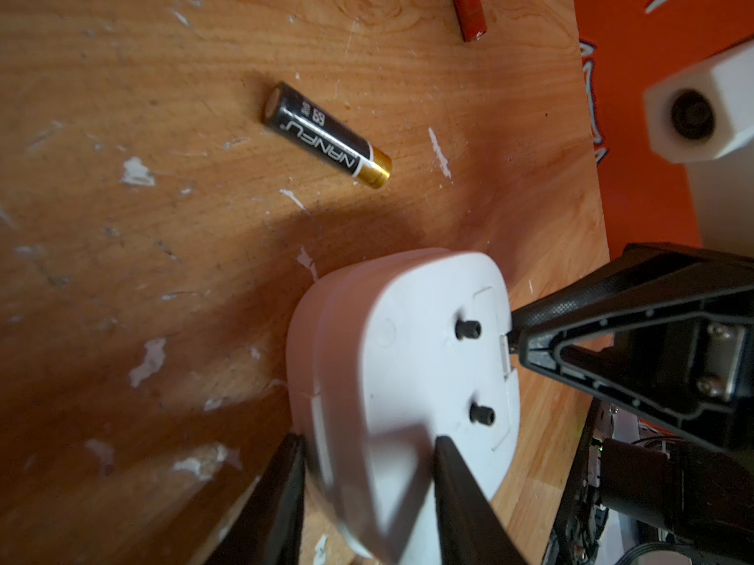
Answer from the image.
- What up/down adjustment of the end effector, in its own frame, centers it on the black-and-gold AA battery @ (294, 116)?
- up: 8.4 cm
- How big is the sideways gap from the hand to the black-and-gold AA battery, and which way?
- left: 2.6 cm
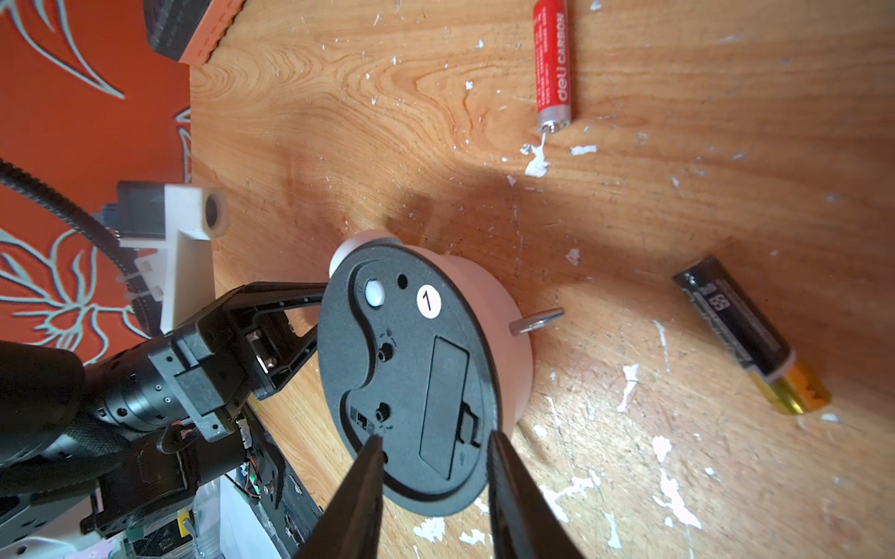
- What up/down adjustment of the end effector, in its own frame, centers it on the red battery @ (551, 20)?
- up: 11.7 cm
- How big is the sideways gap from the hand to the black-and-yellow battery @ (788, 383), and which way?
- right: 10.4 cm
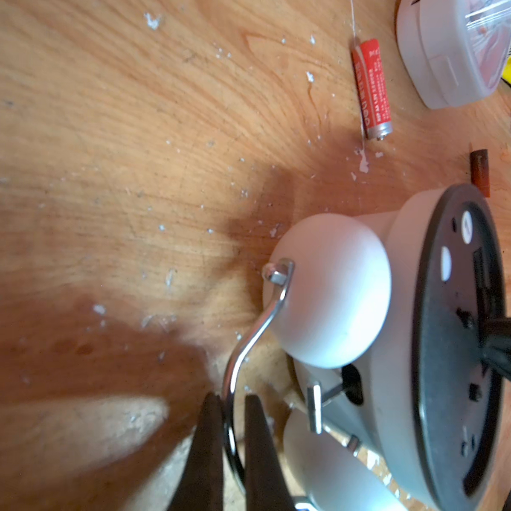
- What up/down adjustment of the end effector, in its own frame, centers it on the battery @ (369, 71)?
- up: 9.8 cm
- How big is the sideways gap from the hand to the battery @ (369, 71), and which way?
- right: 7.0 cm
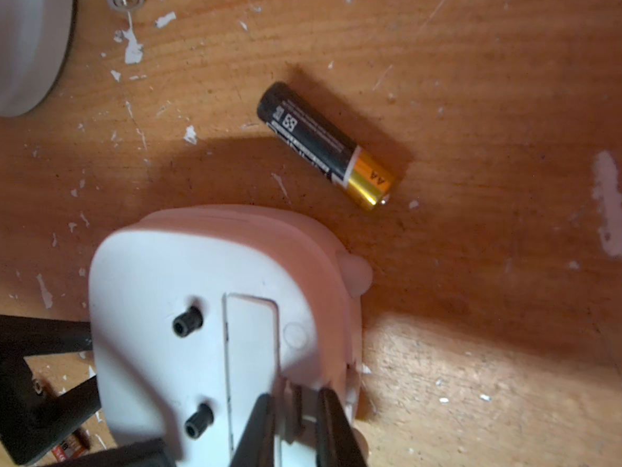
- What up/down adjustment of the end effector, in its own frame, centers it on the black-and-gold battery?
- up: 5.8 cm
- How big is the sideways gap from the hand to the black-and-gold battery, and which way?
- right: 0.4 cm
